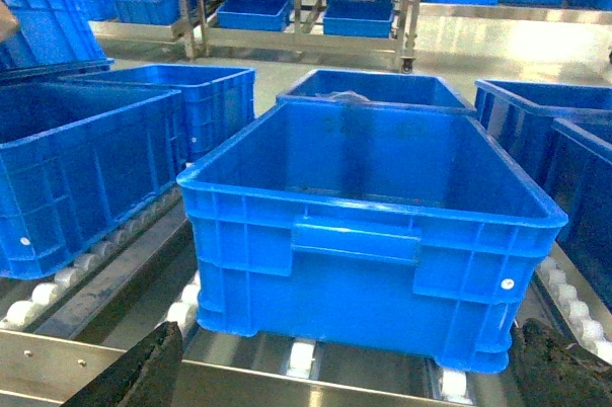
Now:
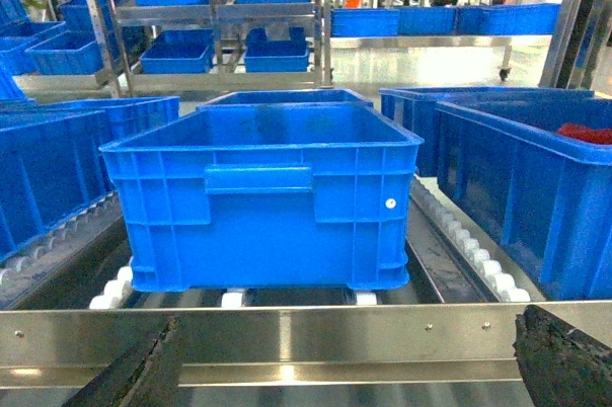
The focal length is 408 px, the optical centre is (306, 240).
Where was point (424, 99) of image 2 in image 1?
[538, 113]
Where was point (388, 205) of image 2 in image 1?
[504, 285]
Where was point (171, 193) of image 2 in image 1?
[251, 239]
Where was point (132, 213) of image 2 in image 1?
[205, 252]
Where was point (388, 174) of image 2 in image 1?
[514, 255]
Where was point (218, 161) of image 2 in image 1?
[309, 213]
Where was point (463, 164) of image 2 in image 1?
[581, 199]
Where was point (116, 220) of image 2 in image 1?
[183, 222]
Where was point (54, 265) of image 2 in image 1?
[119, 280]
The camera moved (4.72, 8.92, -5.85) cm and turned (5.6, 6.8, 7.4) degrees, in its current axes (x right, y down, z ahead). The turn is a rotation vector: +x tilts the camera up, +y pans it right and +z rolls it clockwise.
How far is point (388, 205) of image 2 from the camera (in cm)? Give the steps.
In image 1: (504, 285)
Lens distortion: small
Without the rotation = (504, 285) rotated by (-5.6, -6.8, -7.4) degrees = (456, 301)
Parallax in y = 301 - 205 = 96 px
Pixels from centre = 301 - 240 = 61 px
Depth = (focal length × move down - pixels from centre × move ahead) / parallax = (408 × 8.92 - 61 × (-5.85)) / 96 = (3639.36 - (-356.85)) / 96 = 3996.21 / 96 = 41.6 cm
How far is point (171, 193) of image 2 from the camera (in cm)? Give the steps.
In image 1: (251, 239)
Lens distortion: small
Without the rotation = (251, 239) rotated by (-5.6, -6.8, -7.4) degrees = (203, 290)
Parallax in y = 290 - 193 = 97 px
Pixels from centre = 290 - 240 = 50 px
Depth = (focal length × move down - pixels from centre × move ahead) / parallax = (408 × 8.92 - 50 × (-5.85)) / 97 = (3639.36 - (-292.5)) / 97 = 3931.86 / 97 = 40.5 cm
